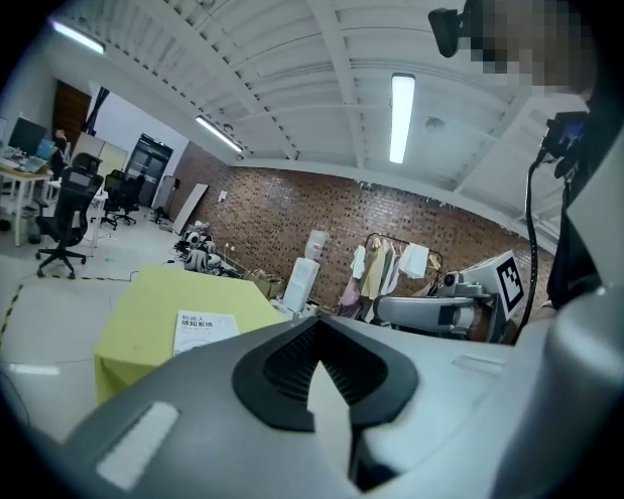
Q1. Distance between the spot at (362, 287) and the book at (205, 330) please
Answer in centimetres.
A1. 184

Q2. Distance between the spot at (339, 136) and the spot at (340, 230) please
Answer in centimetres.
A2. 163

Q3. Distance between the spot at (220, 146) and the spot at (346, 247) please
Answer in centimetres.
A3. 414

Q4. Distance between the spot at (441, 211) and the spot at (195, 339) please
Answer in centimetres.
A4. 302

